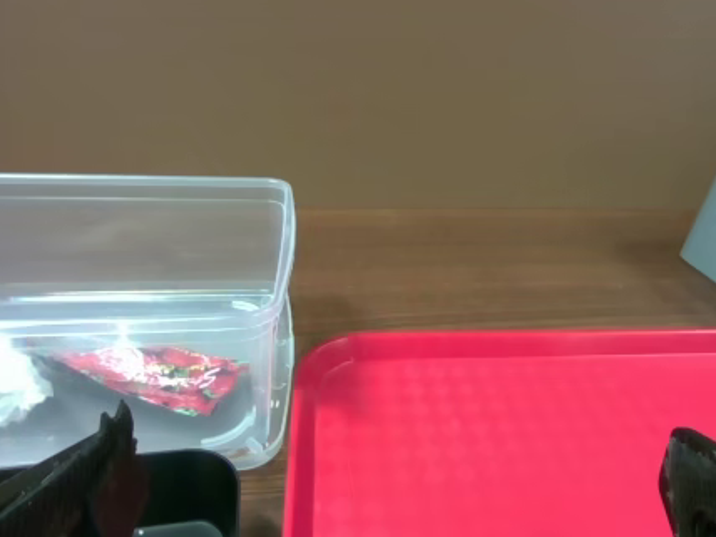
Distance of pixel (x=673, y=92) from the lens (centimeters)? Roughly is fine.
Pixel (x=673, y=92) sits about 59 cm away.
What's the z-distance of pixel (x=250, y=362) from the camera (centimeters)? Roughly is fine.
Estimated at 29 cm.
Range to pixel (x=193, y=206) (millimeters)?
About 409 mm from the camera.
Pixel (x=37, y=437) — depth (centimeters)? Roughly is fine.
Around 32 cm.
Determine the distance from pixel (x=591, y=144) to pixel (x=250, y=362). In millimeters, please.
About 494 mm.
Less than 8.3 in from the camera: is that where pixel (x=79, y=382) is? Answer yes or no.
no
